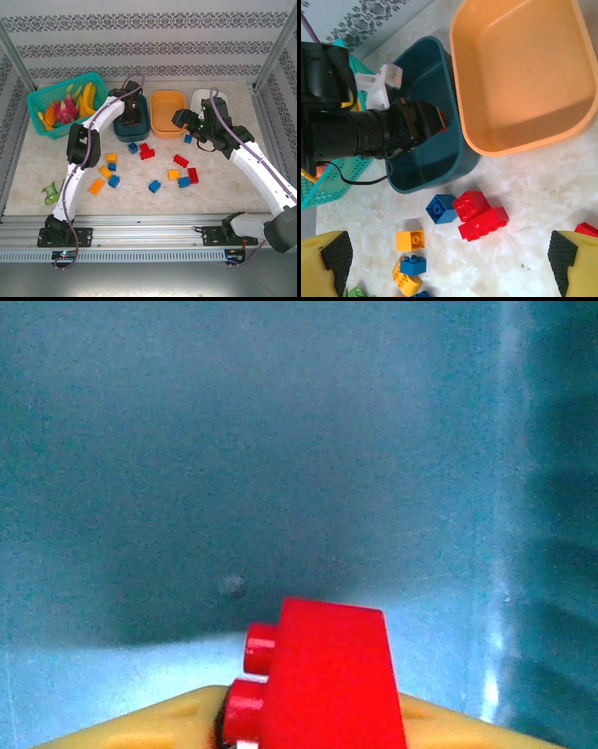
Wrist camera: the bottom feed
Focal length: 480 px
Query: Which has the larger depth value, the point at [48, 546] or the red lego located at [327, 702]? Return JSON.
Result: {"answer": "point at [48, 546]"}
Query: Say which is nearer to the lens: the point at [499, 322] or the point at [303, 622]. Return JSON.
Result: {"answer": "point at [303, 622]"}
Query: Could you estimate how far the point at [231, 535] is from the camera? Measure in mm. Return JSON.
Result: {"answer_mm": 103}
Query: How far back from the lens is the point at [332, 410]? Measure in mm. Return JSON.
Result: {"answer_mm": 101}
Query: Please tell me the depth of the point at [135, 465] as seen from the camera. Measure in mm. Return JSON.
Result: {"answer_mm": 97}
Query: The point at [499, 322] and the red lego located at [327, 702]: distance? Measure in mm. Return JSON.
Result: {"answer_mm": 88}
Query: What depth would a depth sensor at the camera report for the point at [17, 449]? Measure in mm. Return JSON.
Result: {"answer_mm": 92}
